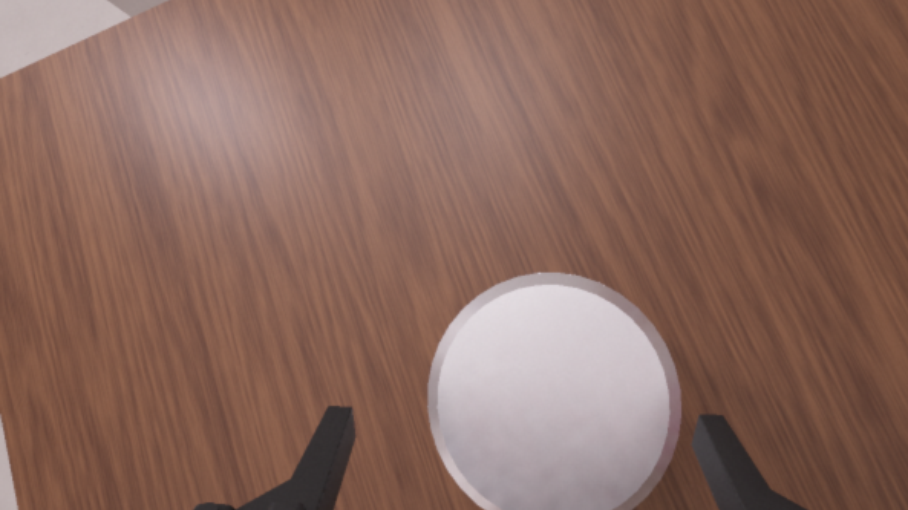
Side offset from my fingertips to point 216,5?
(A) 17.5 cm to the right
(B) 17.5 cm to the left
(B)
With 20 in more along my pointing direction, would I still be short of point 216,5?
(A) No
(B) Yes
(A)
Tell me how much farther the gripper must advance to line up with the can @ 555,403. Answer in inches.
0.6 in
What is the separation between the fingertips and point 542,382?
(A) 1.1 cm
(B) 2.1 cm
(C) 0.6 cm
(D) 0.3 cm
(B)
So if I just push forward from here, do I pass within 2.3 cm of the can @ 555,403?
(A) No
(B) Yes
(B)
